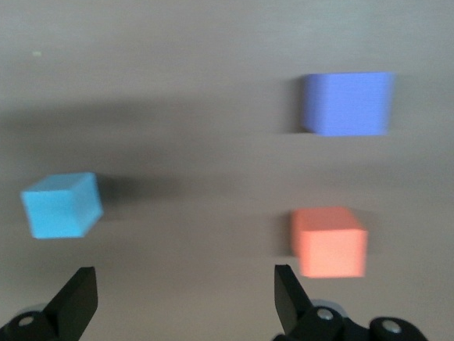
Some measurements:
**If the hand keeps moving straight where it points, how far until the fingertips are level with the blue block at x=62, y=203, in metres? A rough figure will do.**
0.17 metres

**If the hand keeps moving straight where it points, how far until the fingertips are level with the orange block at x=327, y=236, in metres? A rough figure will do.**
0.16 metres

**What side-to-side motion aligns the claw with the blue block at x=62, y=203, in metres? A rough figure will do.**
left: 0.15 metres

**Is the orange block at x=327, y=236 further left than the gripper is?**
no

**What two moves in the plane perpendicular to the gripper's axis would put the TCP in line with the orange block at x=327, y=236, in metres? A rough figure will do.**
right: 0.15 metres, down: 0.04 metres

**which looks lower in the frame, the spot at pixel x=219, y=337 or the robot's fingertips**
the spot at pixel x=219, y=337

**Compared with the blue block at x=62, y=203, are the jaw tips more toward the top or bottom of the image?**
bottom

